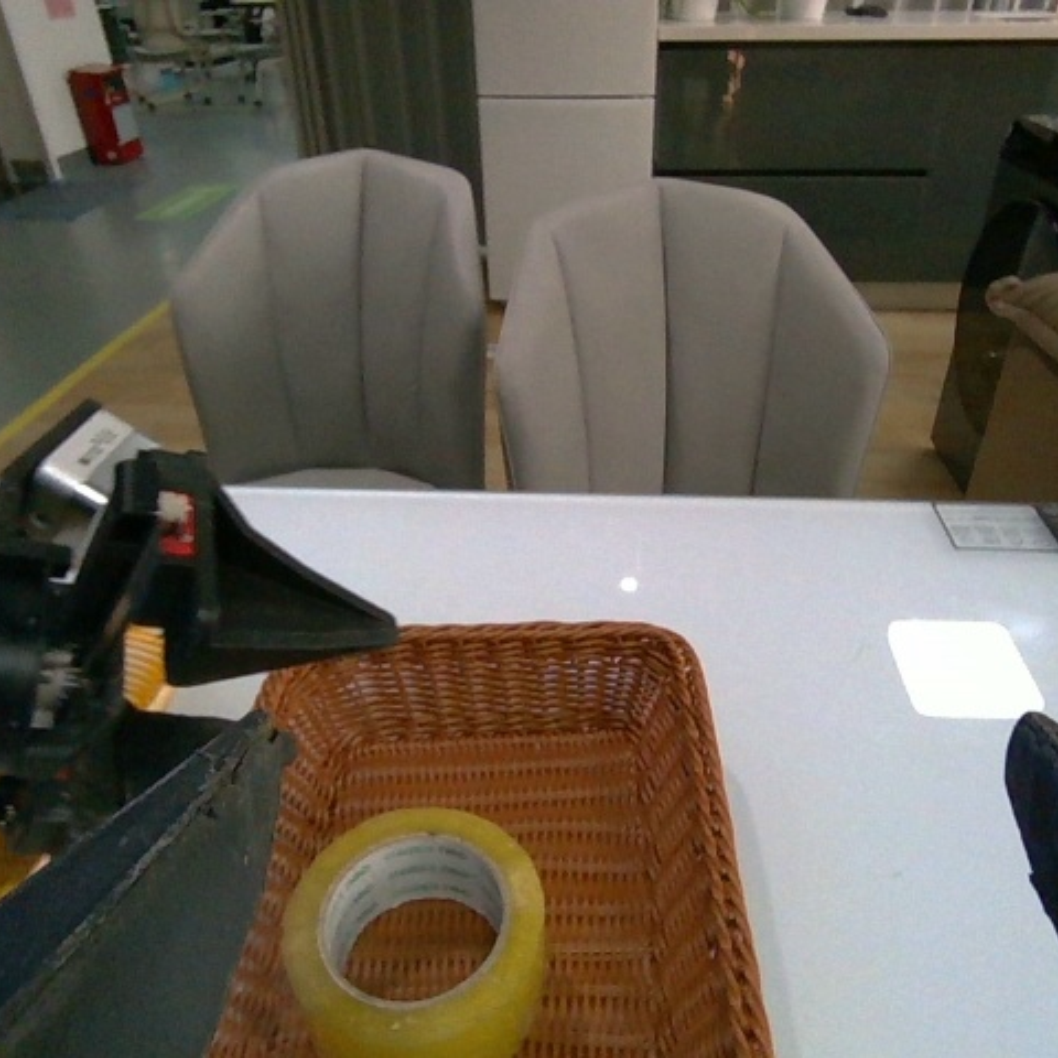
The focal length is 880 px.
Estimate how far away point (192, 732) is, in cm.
29.5
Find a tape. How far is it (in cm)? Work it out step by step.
Pixel: (411, 854)
Edges: (283, 933), (543, 933)
Apparent size = 543 - 283 = 260 px
Actual size ≈ 11.0 cm
Depth = focal length × actual size / apparent size = 880 × 11.0 / 260 = 37.2 cm
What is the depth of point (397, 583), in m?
0.704
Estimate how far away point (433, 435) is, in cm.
129.8
